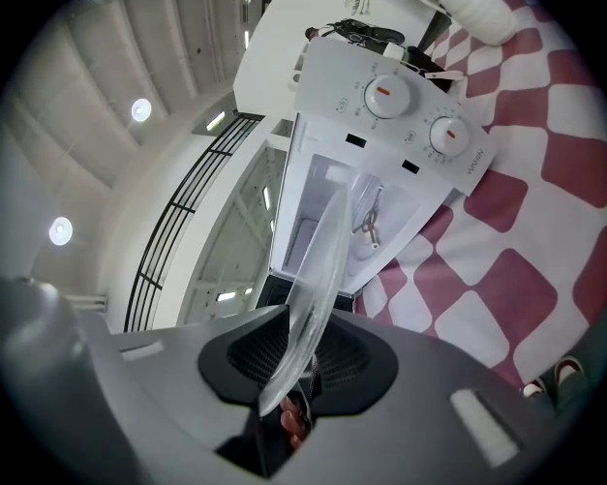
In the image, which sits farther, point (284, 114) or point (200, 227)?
point (284, 114)

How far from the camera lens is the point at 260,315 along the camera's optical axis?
9.3cm

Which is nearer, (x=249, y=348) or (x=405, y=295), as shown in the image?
(x=249, y=348)

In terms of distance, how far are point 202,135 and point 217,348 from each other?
4046mm

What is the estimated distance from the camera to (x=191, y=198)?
2.049 m

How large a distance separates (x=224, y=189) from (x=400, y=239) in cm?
259.7

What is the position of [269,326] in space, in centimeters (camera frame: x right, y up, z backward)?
(-2.2, -5.5, -8.7)

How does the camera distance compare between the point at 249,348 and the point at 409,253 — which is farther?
the point at 409,253

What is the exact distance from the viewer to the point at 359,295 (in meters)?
0.337

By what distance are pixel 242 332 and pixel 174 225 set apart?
9.210 feet

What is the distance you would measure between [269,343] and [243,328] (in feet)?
0.094

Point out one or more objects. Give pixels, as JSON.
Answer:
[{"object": "plate", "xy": [317, 286]}]

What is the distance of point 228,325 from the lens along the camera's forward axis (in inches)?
2.91

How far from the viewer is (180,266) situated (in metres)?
1.856

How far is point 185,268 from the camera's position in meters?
1.870

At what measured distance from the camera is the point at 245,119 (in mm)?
2589

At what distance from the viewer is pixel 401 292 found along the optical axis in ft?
0.718

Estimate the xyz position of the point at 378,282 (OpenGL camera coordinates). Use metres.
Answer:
(0.157, -0.084, -0.288)
